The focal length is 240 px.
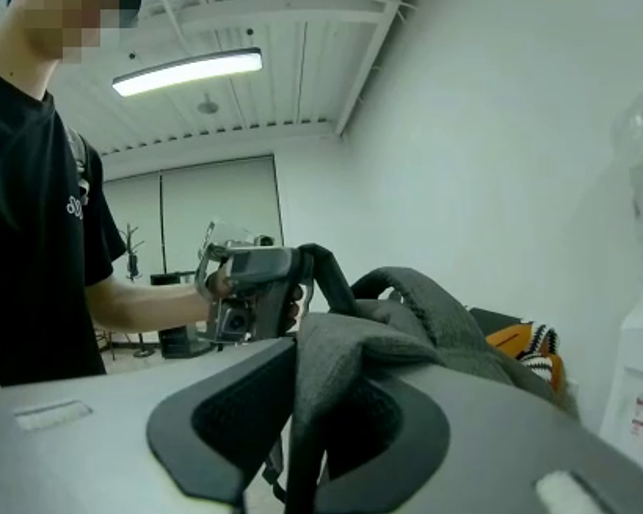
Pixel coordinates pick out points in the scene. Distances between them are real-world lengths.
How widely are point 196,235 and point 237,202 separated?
729 mm

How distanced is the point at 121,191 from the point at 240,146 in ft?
6.379

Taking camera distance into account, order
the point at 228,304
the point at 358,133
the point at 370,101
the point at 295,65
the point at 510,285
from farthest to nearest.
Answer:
1. the point at 358,133
2. the point at 370,101
3. the point at 295,65
4. the point at 510,285
5. the point at 228,304

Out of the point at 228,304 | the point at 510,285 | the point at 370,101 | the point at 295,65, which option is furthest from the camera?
the point at 370,101

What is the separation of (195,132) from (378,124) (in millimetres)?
2352

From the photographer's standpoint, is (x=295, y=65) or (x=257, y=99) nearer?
(x=295, y=65)

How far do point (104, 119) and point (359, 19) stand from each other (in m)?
2.853

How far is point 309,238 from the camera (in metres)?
3.051

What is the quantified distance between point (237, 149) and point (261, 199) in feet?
2.538

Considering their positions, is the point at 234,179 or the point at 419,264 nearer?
the point at 419,264

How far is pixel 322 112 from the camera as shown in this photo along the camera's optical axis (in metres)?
2.722

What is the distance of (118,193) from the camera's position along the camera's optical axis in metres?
2.705

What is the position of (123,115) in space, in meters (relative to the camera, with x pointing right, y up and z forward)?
(-2.222, 1.517, 1.828)

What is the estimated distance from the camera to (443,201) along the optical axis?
4.692ft

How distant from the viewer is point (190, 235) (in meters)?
2.961

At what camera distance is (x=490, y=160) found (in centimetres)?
99.0

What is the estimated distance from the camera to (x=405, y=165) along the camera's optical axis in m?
1.768

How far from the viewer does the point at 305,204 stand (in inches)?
119.53

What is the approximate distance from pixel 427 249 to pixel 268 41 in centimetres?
213.6

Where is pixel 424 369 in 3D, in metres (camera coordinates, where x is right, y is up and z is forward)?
(0.038, -0.042, 0.082)

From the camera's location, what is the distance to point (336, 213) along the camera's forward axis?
3061mm

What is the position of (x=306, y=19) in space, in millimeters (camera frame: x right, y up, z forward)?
(-87, 1655, 1163)

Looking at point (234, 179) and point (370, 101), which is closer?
point (370, 101)
